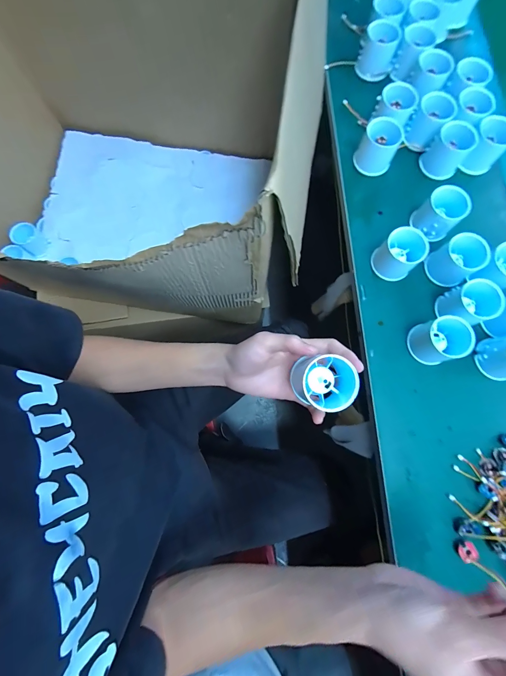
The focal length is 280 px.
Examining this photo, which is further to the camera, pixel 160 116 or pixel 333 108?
pixel 160 116

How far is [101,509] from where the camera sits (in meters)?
0.284

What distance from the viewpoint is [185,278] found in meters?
0.405

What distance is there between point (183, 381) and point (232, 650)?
263 millimetres

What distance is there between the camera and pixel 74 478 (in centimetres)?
25.1

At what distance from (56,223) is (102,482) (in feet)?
2.044

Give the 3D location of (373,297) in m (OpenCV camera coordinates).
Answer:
(0.170, -0.057, 0.400)

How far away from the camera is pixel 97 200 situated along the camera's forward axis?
0.673 m

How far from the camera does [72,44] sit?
0.595 metres

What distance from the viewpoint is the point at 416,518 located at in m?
0.338

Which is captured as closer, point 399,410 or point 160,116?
point 399,410

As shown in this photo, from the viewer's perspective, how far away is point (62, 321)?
31.4 cm

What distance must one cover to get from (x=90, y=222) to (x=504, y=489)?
0.886 meters

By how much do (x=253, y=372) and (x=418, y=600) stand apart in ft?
0.738

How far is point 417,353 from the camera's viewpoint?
36.5 cm

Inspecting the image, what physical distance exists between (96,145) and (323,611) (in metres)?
0.926

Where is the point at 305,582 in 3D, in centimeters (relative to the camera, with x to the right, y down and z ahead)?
(5.0, 23.2, 26.9)

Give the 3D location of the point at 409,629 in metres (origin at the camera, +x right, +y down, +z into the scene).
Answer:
(0.115, 0.216, 0.210)

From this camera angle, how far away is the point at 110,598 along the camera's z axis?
25.5 cm

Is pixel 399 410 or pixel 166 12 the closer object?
pixel 399 410

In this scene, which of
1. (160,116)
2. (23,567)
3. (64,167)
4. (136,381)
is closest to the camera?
(23,567)

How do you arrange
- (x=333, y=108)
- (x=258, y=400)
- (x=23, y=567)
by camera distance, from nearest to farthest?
(x=23, y=567)
(x=333, y=108)
(x=258, y=400)

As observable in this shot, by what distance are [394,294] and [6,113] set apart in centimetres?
100.0
